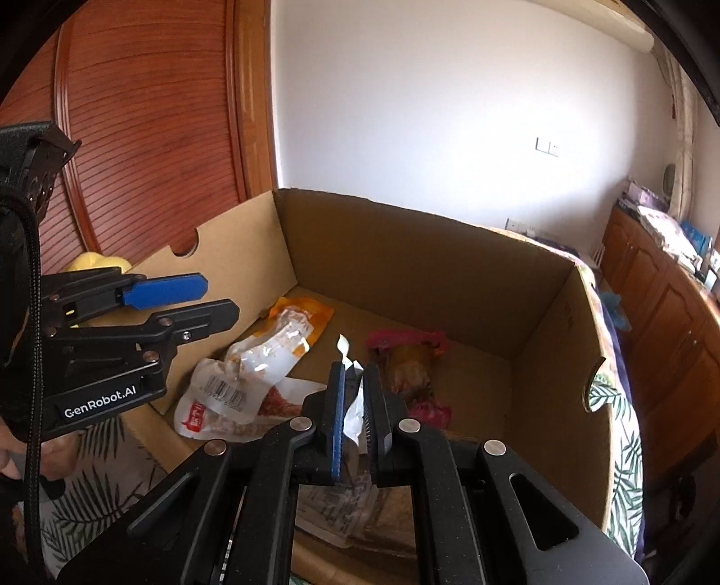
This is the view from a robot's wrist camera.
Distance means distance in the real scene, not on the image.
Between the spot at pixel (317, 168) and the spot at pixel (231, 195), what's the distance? ~1.09 m
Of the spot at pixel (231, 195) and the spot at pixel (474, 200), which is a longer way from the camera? The spot at pixel (474, 200), by depth.
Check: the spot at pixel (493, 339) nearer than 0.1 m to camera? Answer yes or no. no
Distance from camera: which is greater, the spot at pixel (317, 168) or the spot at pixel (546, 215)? It would be the spot at pixel (317, 168).
